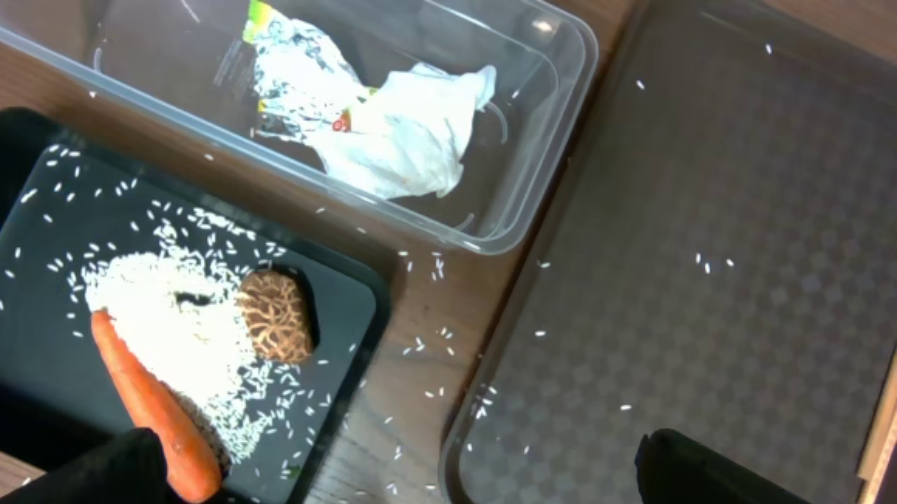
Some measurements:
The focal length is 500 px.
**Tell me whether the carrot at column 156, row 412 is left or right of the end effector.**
left

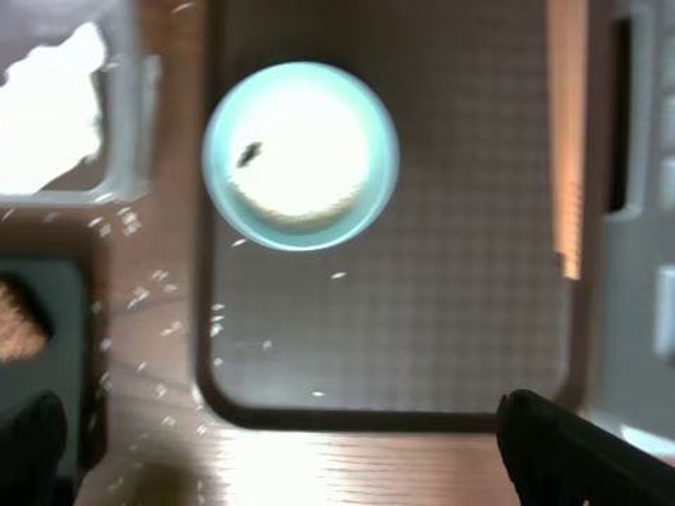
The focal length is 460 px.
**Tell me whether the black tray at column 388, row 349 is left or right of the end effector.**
right

